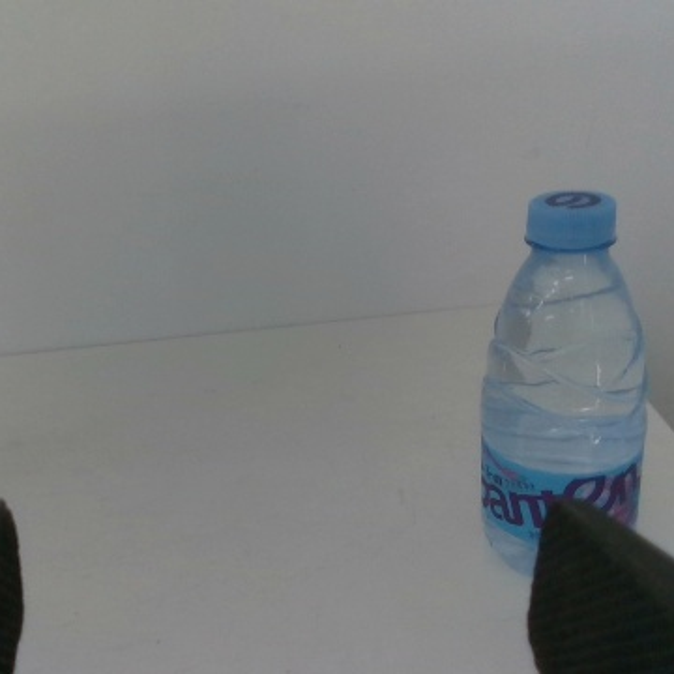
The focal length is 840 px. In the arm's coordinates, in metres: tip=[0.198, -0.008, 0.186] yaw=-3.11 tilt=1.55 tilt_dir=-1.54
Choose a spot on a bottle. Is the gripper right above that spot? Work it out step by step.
Bottle: pixel (562, 384)
Going straight down, the gripper lands: below the picture
Gap right in the picture ≈ 0.115 m
Gap up in the picture ≈ 0.209 m
Picture right, in the arm's axes = (cos(yaw), sin(yaw)) = (cos(-3.11), sin(-3.11)) = (-1.000, -0.032)
Picture up, in the arm's axes = (-sin(yaw), cos(yaw)) = (0.032, -1.000)
Move = gap right × picture right + gap up × picture up = 0.115 × (-1.000, -0.032) + 0.209 × (0.032, -1.000) = (-0.108, -0.213) m
New position = tip + move = (0.198, -0.008) + (-0.108, -0.213) = (0.090, -0.221) m
Length of the move = √((-0.108)² + (-0.213)²) = 0.239 m
Lined up (within 0.02 m)? 0.239 ≥ 0.02, so no
